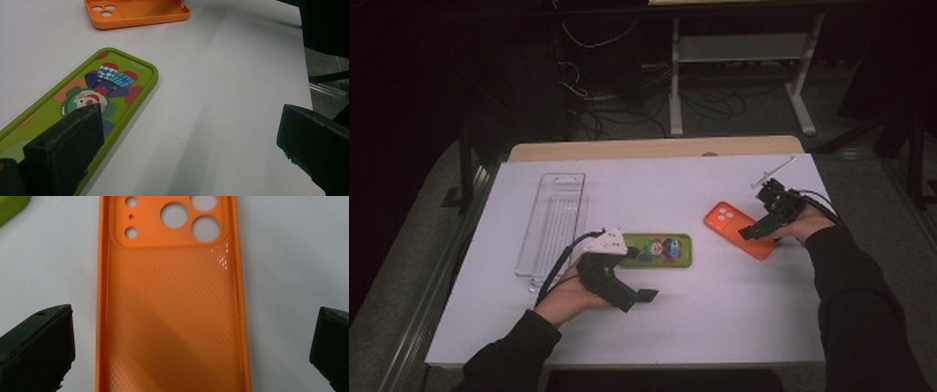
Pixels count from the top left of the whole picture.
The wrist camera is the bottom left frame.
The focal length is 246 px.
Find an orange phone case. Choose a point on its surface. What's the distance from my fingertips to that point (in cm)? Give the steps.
Where the fingertips would meet: at (187, 308), depth ≈ 11.2 cm
Orange phone case: at (173, 305), depth ≈ 13.3 cm
Ahead = object depth − fingertip depth = 13.3 − 11.2 = 2.1 cm
Right of the fingertips ≈ -0.6 cm
Down from the fingertips ≈ 0.0 cm
Total distance = √(ahead² + right² + down²) = √(2.1² + (-0.6)² + 0.0²) = 2.2 cm
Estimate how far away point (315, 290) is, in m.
0.13
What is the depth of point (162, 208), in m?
0.15
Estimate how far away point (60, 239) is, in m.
0.15
